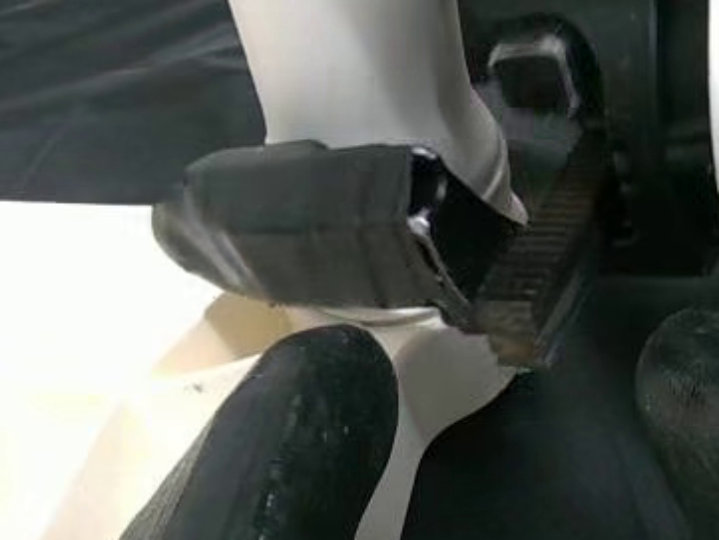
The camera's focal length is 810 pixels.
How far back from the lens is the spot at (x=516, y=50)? 11.5 centimeters
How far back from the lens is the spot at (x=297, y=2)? 14.2 centimeters
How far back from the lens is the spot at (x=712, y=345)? 7.9 centimeters
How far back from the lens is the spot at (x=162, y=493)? 7.0 centimeters
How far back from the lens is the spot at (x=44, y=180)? 30.0 centimeters
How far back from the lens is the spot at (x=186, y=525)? 6.3 centimeters
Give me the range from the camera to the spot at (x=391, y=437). 9.4 centimeters
